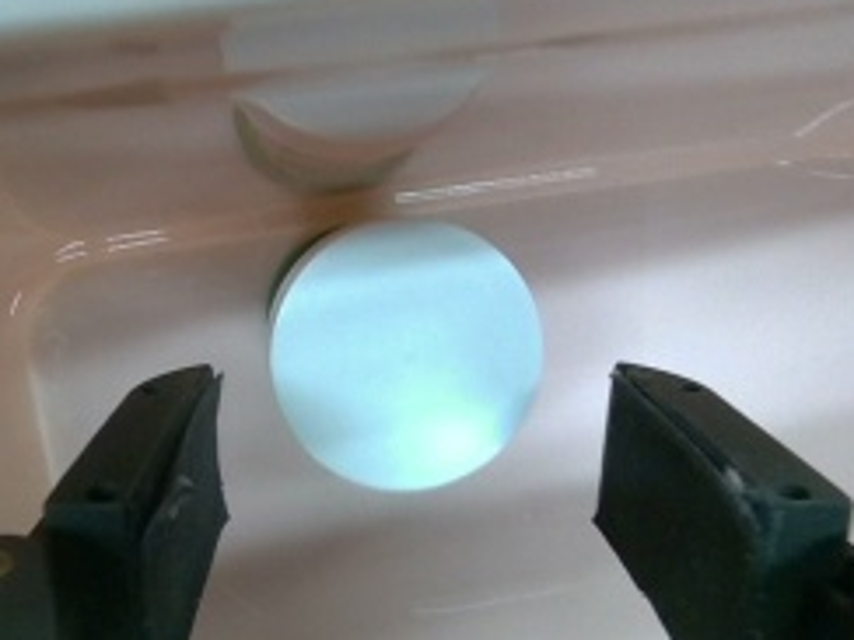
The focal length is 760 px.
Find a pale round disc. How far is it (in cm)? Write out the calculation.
Location: (404, 354)
Edge pixels: (271, 356), (540, 356)
Apparent span = 540 - 271 = 269 px
True span ≈ 3.9 cm
Distance from the camera = focal length * true span / apparent span = 760 * 3.9 / 269 = 11.0 cm
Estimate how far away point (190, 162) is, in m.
0.150
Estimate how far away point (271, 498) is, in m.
0.167
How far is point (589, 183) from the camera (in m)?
0.164
